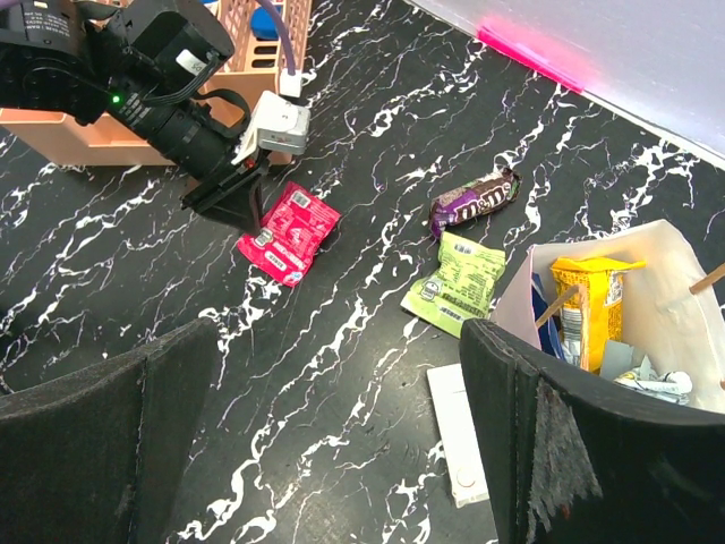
1. what's the side-to-side gap from the fingers to the yellow shiny packet at (x=600, y=274)
Tell me briefly.
17.4 centimeters to the right, approximately.
2. Tell the distance of the fingers tips to the paper bag at (x=673, y=316). Tell me briefly.
25.1 centimeters.
3. would 8 centimeters of forward travel leave the gripper short of the yellow shiny packet at (x=600, y=274)
True or false?
true
